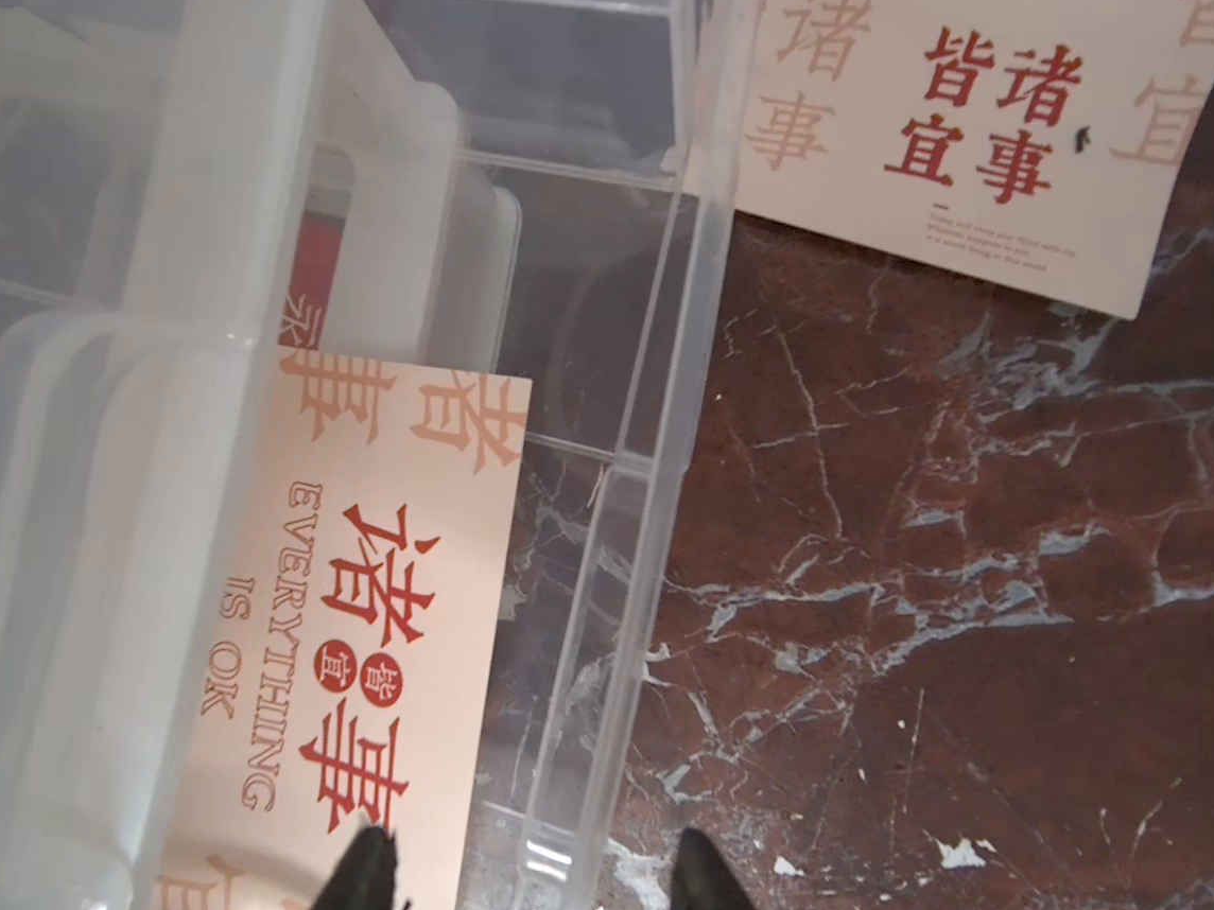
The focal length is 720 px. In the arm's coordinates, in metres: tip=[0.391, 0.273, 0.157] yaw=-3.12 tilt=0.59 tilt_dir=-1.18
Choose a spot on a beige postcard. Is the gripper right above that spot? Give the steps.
Beige postcard: pixel (984, 82)
Going straight down, the gripper lands at: (633, 655)
Offset right in the picture: about 0.109 m
Offset up in the picture: about 0.170 m
Picture right, in the arm's axes = (cos(yaw), sin(yaw)) = (cos(-3.12), sin(-3.12)) = (-1.000, -0.022)
Picture up, in the arm's axes = (-sin(yaw), cos(yaw)) = (0.022, -1.000)
Move = offset right * picture right + offset up * picture up = 0.109 * (-1.000, -0.022) + 0.170 * (0.022, -1.000) = (-0.105, -0.172) m
Target = tip + move = (0.391, 0.273) + (-0.105, -0.172) = (0.286, 0.101) m
Length of the move = sqrt((-0.105)^2 + (-0.172)^2) = 0.202 m
Lined up (within 0.02 m)? 0.202 >= 0.02, so no
